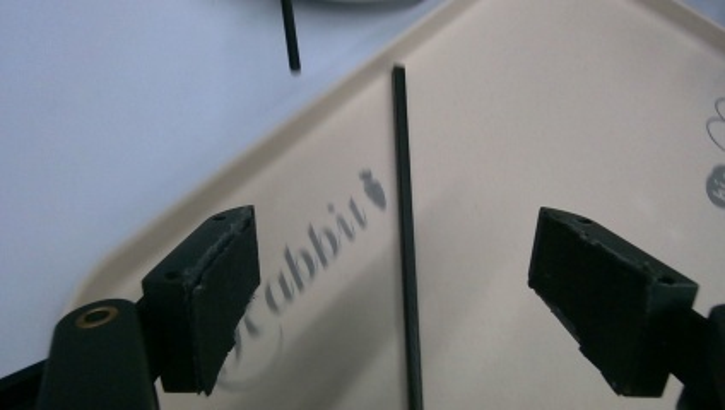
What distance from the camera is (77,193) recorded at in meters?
0.154

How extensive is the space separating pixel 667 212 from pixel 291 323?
19.4 centimetres

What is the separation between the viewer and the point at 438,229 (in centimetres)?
16.8

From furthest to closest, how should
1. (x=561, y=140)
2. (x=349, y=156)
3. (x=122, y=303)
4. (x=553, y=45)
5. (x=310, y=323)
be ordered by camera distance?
(x=553, y=45), (x=561, y=140), (x=349, y=156), (x=310, y=323), (x=122, y=303)

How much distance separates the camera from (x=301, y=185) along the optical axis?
168mm

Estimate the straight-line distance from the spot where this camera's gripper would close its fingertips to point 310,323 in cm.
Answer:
5.7

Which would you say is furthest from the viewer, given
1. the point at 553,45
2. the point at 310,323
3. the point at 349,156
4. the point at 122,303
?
the point at 553,45

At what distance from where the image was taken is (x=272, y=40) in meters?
0.203

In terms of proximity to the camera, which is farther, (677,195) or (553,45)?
(553,45)

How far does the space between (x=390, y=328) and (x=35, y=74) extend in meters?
0.202

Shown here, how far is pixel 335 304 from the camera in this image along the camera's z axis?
5.83 inches

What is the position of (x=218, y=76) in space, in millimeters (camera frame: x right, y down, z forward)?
(-74, -66, 188)

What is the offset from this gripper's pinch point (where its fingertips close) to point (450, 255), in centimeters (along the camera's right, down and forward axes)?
(2.9, 1.5, 5.0)

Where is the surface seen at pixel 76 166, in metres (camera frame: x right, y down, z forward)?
(-0.124, -0.017, 0.159)

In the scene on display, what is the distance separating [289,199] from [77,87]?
0.383ft

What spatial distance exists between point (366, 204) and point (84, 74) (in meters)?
0.151

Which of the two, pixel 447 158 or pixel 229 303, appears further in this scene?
pixel 447 158

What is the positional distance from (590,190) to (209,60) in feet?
0.680

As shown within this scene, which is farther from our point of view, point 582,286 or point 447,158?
point 447,158

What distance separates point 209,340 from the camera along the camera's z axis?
0.070m

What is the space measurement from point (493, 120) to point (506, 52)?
5.5 centimetres

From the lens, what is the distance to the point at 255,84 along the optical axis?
0.622 feet

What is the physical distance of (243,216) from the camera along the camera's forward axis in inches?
3.50

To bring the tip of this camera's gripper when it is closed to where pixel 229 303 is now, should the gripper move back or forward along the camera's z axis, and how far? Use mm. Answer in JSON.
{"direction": "back", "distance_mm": 35}

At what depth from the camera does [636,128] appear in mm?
211

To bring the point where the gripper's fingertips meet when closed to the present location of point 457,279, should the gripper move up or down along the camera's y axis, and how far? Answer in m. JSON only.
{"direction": "down", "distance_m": 0.024}

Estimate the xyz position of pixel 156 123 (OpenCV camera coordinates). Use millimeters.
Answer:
(-96, -38, 173)
